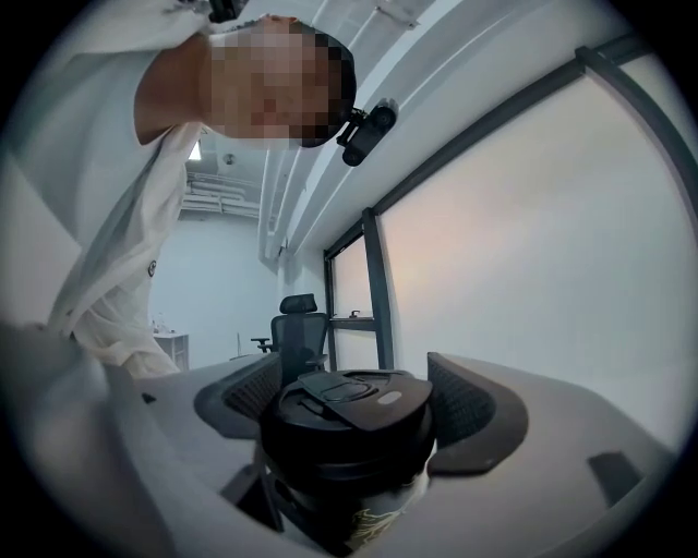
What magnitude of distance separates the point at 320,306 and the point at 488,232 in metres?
1.850

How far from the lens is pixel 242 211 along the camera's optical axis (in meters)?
2.455

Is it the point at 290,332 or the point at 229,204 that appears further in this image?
the point at 229,204

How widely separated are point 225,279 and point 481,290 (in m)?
3.290

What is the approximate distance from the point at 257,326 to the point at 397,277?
8.166 feet

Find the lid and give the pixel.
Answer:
(350,405)

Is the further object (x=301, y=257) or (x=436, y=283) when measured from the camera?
(x=301, y=257)

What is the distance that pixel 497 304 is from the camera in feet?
1.981

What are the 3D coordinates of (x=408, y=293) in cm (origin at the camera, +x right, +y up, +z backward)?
(39.1, -11.7, -106.9)

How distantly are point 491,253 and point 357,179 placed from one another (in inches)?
38.17

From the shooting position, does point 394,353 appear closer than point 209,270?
Yes

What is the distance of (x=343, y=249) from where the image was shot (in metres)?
1.872

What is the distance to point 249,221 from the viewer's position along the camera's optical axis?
2800 mm

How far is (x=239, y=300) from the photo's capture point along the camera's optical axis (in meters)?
2.492

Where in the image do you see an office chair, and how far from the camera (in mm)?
(298, 327), 1446 mm

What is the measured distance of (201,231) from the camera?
2.330 m

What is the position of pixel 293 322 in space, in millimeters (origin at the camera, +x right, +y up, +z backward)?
(-526, -429, -1472)

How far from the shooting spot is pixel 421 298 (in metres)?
0.979

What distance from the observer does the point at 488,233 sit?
0.663m
